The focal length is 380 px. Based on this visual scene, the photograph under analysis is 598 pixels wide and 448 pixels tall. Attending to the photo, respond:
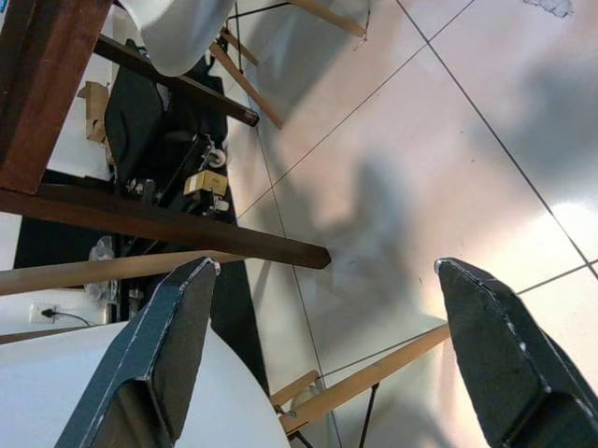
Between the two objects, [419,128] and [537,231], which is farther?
[419,128]

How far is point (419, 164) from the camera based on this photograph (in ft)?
2.703

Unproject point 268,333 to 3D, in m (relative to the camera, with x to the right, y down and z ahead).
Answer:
(-0.090, 0.323, 1.069)

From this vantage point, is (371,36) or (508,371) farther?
(371,36)

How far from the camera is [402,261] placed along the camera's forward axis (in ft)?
2.647

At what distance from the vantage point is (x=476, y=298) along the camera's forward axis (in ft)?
0.301

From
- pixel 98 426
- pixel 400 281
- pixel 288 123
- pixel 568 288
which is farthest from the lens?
pixel 288 123

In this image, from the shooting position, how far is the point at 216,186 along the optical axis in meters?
1.352

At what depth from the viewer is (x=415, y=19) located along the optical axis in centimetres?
92.0

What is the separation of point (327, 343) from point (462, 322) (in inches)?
33.43

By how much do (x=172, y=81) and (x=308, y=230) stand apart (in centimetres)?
59.0

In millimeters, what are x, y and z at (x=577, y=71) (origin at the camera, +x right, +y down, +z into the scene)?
(467, -246, 646)

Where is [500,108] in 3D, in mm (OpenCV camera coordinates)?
(379, -207, 727)

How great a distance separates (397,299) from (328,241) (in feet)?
0.806

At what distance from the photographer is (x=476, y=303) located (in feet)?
0.300

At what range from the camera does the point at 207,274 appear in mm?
106

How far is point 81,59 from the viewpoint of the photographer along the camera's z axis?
386mm

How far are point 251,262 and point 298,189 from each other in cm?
28.0

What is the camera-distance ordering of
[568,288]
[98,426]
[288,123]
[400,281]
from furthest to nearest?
[288,123]
[400,281]
[568,288]
[98,426]

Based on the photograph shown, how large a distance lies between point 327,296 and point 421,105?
49.2 centimetres

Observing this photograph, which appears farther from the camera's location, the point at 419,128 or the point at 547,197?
the point at 419,128

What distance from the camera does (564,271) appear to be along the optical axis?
23.65 inches
